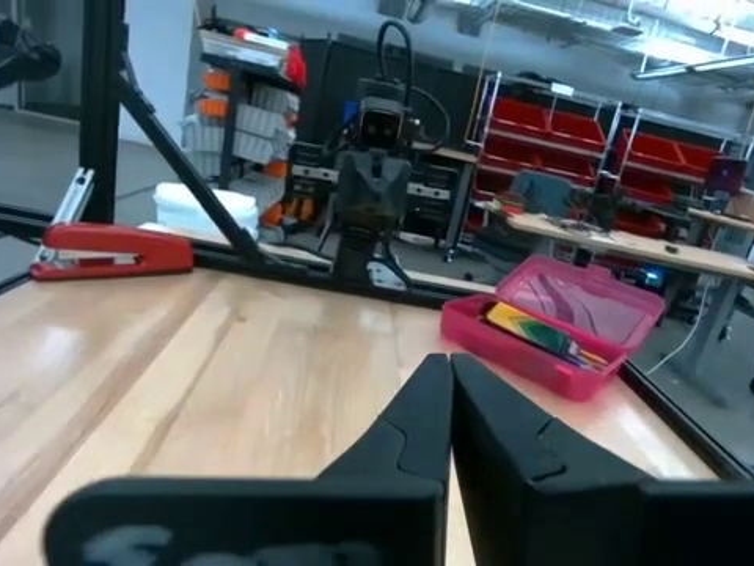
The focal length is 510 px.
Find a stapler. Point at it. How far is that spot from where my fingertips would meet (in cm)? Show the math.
Where the fingertips would meet: at (445, 372), depth ≈ 10.9 cm
Stapler: at (88, 250), depth ≈ 59.2 cm
Ahead = object depth − fingertip depth = 59.2 − 10.9 = 48.3 cm
Right of the fingertips ≈ -37.1 cm
Down from the fingertips ≈ -5.9 cm
Straight-line distance = √(ahead² + right² + down²) = √(48.3² + (-37.1)² + (-5.9)²) = 61.2 cm
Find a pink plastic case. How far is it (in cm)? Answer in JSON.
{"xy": [574, 297], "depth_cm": 77.5}
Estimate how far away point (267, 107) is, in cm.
279.8
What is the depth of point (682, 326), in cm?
376.1
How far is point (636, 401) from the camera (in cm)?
59.9
